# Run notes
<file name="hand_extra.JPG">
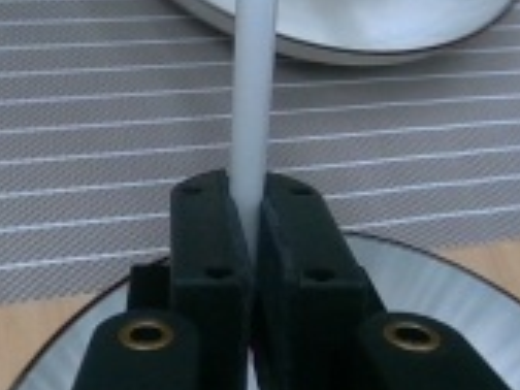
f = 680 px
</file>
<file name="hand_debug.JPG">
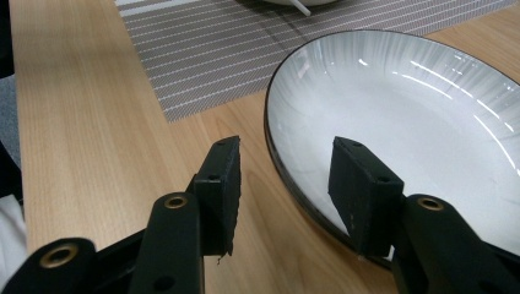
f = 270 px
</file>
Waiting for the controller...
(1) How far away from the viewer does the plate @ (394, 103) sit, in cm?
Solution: 20.0 centimetres
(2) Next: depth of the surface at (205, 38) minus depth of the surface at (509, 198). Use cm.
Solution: 9.9 centimetres
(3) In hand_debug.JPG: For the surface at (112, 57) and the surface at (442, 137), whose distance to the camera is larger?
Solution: The surface at (112, 57)
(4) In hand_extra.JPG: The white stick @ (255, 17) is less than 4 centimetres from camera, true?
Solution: No
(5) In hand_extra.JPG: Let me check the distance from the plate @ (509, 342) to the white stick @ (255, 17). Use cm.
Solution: 13.5 centimetres
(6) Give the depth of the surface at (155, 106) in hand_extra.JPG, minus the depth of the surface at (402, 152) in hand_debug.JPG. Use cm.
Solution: 6.7 centimetres
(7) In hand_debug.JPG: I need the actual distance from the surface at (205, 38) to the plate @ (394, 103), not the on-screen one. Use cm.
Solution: 17.6 centimetres
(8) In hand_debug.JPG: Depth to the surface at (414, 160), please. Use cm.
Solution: 17.4 centimetres
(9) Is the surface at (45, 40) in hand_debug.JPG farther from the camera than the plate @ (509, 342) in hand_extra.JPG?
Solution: Yes
